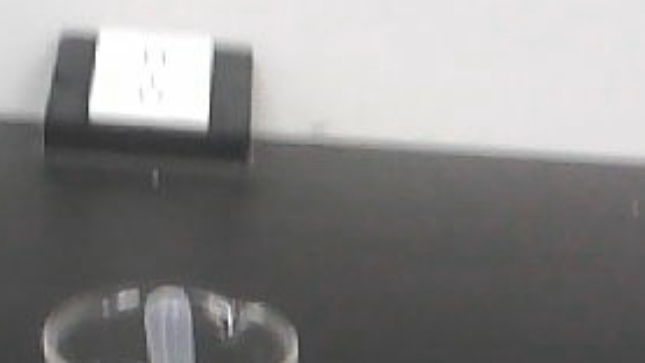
<question>Before the grasp: does the white wall socket fit within a 5.4 inches grip aperture? (Y/N)</question>
<answer>Y.</answer>
